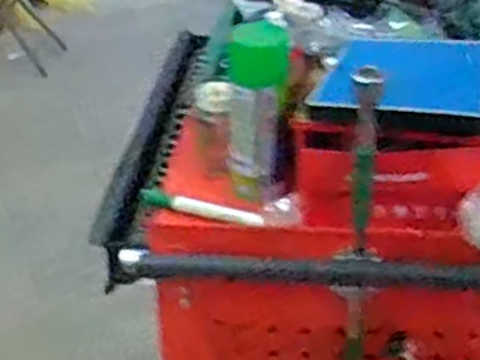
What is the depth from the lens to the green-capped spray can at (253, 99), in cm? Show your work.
Opposite edges: (257, 20), (257, 202)
Real size across the view: about 19.9 cm
Size in the image = 202 - 20 = 182 px
Focal length: about 810 px
Distance = focal length * real size / size in the image = 810 * 19.9 / 182 = 88.6 cm
